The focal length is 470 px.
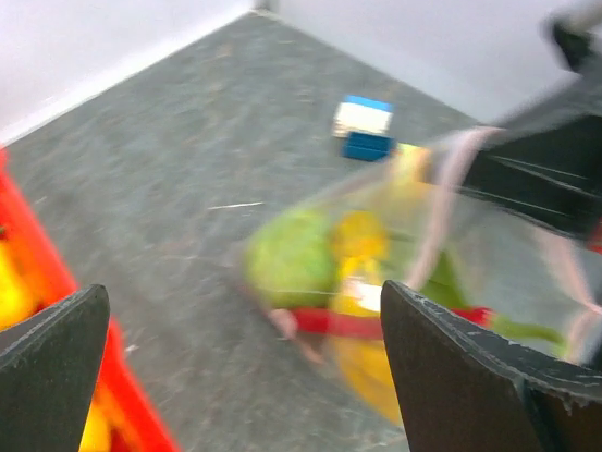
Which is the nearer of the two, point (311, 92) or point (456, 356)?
point (456, 356)

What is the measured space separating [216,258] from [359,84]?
0.40 m

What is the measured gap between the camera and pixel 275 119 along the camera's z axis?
705 mm

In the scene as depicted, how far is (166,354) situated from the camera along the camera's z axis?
47.1cm

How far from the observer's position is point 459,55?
0.74m

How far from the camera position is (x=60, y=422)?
103mm

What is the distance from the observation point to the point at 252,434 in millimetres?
435

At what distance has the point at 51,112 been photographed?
2.201 feet

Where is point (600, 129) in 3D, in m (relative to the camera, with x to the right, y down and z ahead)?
(0.133, -0.043, 0.227)

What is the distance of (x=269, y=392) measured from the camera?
18.11 inches

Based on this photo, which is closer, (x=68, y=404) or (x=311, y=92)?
(x=68, y=404)

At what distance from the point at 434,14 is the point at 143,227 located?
530 millimetres

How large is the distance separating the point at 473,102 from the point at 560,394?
29.55 inches

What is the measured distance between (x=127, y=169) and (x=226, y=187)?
5.50 inches

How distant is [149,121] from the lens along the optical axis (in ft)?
2.23

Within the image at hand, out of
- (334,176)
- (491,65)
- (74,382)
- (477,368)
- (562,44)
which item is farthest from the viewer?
(491,65)

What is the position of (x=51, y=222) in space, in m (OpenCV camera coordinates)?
(-0.310, -0.004, 0.554)

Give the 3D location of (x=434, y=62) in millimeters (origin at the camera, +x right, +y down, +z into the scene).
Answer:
(208, -258, 775)

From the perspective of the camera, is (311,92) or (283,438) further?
(311,92)

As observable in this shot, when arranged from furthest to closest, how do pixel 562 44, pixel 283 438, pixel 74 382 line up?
pixel 562 44
pixel 283 438
pixel 74 382

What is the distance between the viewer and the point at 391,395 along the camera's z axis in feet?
1.11

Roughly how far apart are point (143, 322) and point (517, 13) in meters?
0.62

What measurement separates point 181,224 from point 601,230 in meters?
0.44
